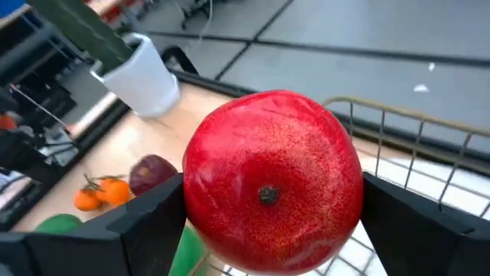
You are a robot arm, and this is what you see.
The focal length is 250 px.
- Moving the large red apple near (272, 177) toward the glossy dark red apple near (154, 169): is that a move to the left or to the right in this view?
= left
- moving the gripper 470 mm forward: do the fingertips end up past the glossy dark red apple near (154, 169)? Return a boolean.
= true
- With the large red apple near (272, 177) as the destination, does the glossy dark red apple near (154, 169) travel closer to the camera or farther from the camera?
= closer
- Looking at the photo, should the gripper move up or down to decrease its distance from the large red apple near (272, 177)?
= up
